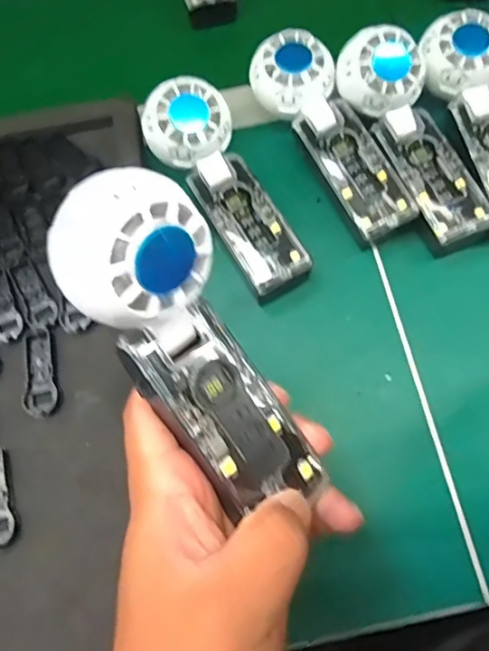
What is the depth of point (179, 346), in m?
0.215
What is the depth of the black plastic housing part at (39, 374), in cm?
35.3
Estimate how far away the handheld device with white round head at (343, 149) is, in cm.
39.9
